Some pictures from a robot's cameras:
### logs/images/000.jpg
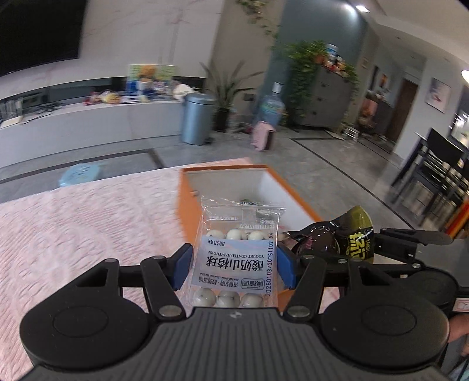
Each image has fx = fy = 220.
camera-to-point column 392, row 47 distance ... 3.2 m
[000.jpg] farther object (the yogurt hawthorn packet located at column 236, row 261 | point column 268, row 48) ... Point column 268, row 48
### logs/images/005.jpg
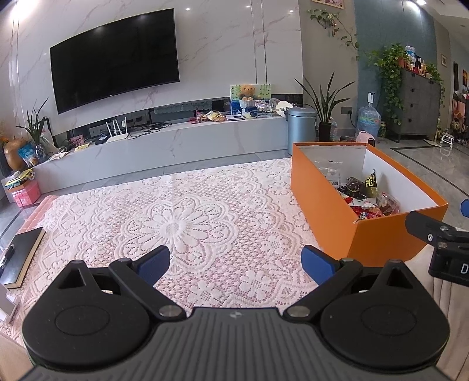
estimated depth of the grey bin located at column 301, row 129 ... 1.7 m
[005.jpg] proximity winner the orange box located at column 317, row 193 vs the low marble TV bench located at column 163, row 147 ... The orange box
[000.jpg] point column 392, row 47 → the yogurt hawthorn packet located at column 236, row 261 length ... 5.9 m
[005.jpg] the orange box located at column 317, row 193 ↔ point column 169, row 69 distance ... 1.7 m
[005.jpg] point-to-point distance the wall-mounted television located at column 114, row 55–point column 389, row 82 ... 2.9 m
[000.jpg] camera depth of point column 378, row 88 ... 3.8 m
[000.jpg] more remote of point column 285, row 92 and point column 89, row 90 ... Point column 285, row 92
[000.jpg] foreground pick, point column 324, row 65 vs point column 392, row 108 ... Point column 324, row 65
